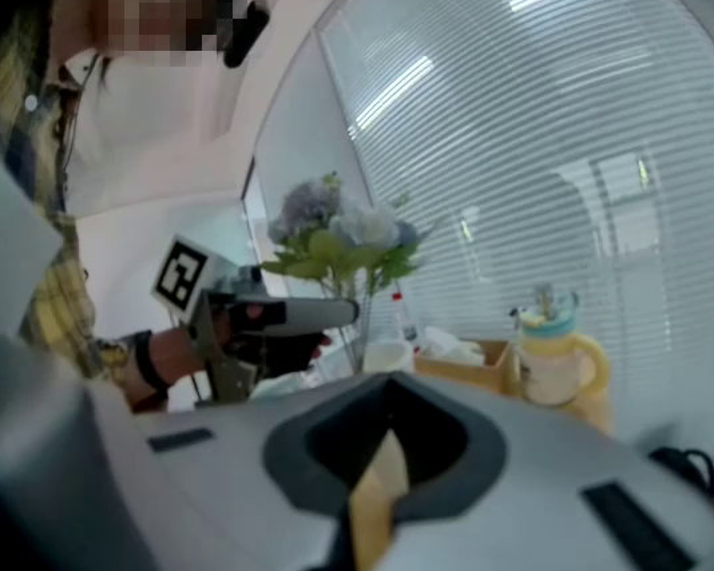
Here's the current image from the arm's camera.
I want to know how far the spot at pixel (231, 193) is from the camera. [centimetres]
226.8
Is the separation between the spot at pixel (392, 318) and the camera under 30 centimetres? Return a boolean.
False
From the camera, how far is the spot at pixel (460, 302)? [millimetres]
523
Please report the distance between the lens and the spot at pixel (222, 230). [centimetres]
216.3
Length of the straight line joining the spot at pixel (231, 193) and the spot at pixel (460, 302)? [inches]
112.1
